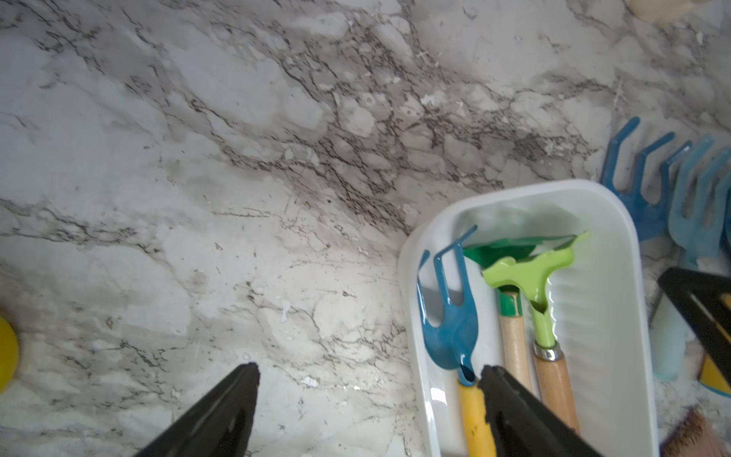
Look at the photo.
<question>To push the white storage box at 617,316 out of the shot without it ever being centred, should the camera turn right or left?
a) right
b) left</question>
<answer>b)</answer>
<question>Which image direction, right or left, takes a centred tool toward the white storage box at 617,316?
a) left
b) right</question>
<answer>b)</answer>
